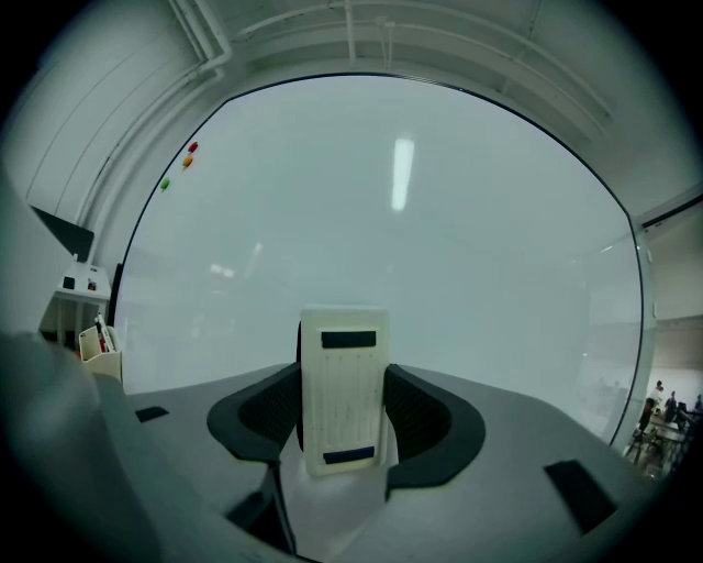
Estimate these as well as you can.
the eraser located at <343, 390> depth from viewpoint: 83 mm.
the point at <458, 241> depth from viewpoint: 147 mm.
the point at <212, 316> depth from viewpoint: 148 mm.
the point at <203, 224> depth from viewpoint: 166 mm.
